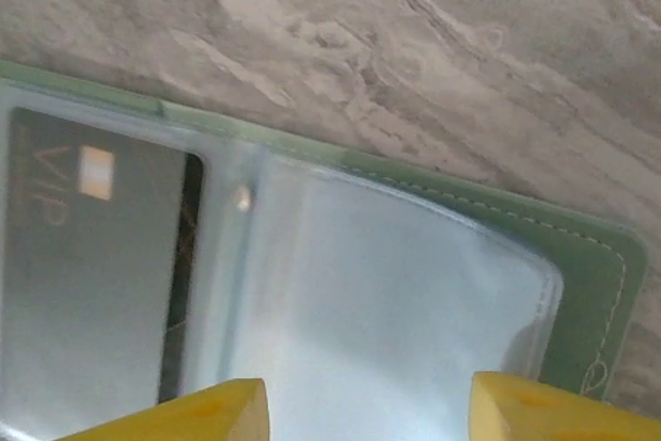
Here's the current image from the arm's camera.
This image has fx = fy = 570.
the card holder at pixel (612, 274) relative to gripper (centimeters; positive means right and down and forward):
(4.4, -1.4, 1.6)
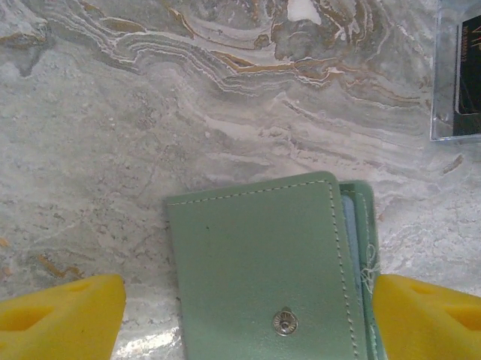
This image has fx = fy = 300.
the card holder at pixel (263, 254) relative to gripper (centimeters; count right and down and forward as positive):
(0.5, -0.1, 1.6)
